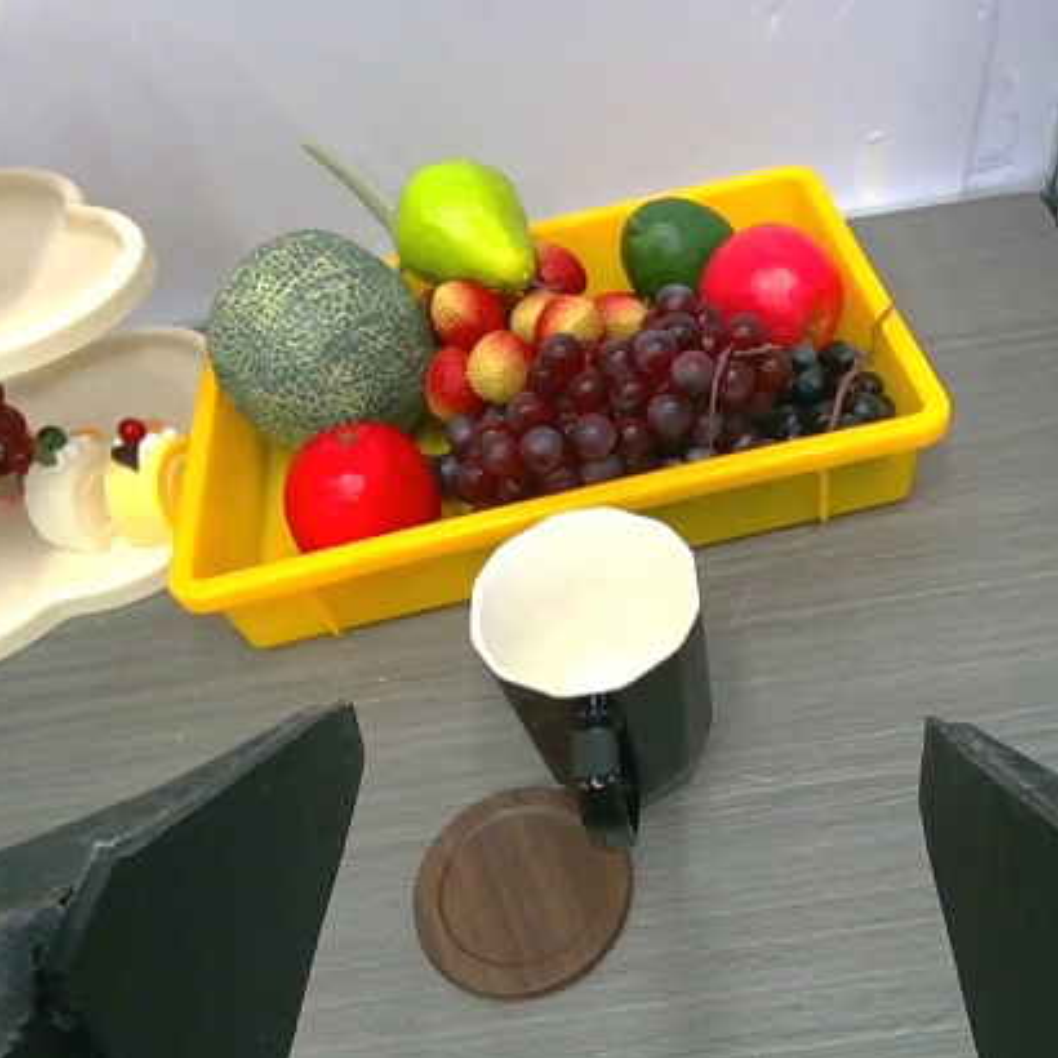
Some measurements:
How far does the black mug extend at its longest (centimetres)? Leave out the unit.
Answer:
11.6
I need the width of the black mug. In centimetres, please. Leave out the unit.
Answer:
7.4
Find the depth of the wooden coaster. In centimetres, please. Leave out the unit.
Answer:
40.5
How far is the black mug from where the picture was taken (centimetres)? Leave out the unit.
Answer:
36.6
